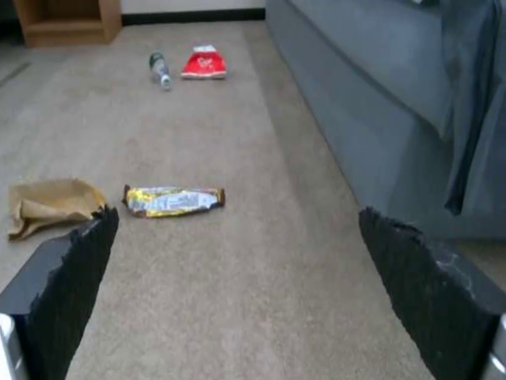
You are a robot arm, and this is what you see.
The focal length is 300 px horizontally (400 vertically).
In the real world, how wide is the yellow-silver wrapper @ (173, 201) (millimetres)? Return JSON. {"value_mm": 62}
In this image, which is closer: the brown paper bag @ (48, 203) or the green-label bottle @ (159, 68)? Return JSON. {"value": "brown paper bag"}
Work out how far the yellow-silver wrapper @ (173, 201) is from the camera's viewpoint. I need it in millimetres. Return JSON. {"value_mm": 579}
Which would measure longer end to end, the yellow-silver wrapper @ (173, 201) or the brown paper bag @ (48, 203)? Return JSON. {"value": "yellow-silver wrapper"}
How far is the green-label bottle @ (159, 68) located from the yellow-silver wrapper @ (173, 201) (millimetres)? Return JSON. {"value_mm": 567}
